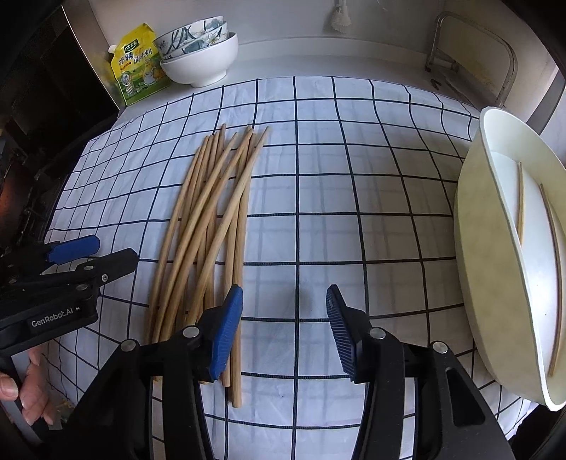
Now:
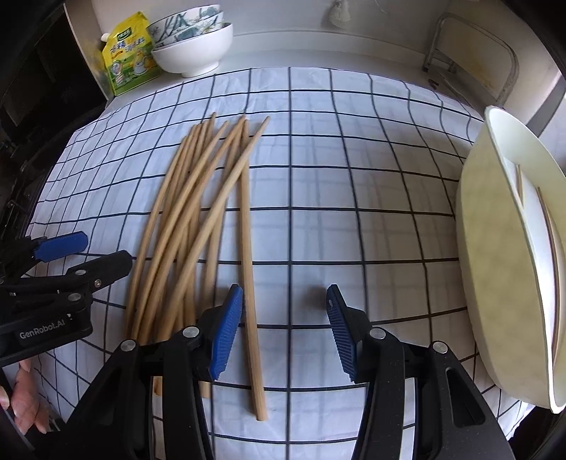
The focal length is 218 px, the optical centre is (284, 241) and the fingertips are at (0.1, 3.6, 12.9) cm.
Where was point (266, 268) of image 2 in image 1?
[273, 268]
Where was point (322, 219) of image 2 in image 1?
[326, 223]
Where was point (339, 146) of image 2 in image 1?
[342, 153]
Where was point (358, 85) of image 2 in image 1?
[361, 92]
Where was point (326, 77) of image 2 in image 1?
[329, 85]
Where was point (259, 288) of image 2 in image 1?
[266, 286]
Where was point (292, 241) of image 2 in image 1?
[298, 244]
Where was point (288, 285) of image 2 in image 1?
[295, 282]
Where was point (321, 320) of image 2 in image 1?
[325, 314]
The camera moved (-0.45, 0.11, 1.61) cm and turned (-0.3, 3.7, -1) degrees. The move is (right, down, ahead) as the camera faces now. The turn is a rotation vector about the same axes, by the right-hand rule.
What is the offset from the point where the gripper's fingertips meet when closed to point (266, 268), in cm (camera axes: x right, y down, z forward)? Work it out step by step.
In image 1: (273, 268)
Lens distortion: small
With the camera's turn undone = (273, 268) rotated by (0.3, -3.7, 1) degrees = (258, 267)
Parallax in x = 258 - 266 = -8 px, too small to triangulate
Estimated depth: about 13.3 cm
Right of the camera = (x - centre x) * depth / focal length = (266 - 284) * 13.3 / 218 = -1.1 cm
Down from the camera = (y - centre y) * depth / focal length = (268 - 241) * 13.3 / 218 = 1.6 cm
Offset = (right, down, depth) - fingertips = (-1.1, 1.6, 13.3) - (0.1, 3.6, 12.9) = (-1.2, -2.0, 0.4) cm
Between the fingers? no
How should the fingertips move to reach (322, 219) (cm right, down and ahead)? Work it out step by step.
In image 1: (326, 223)
Lens distortion: small
With the camera's turn undone = (326, 223) rotated by (0.3, -3.7, 1) degrees = (312, 223)
Parallax in x = 312 - 322 = -10 px
Pixels from centre = 312 - 284 = 28 px
Depth = (focal length * move right - pixels from centre * move ahead) / parallax = (218 * (-0.45) - 28 * 1.61) / (-10) = (-98.1 - 45.08) / (-10) = -143.18 / (-10) = 14.3 cm
Right of the camera = (x - centre x) * depth / focal length = (322 - 284) * 14.3 / 218 = 2.5 cm
Down from the camera = (y - centre y) * depth / focal length = (219 - 241) * 14.3 / 218 = -1.4 cm
Offset = (right, down, depth) - fingertips = (2.5, -1.4, 14.3) - (0.1, 3.6, 12.9) = (2.4, -5.0, 1.4) cm
Between the fingers? no
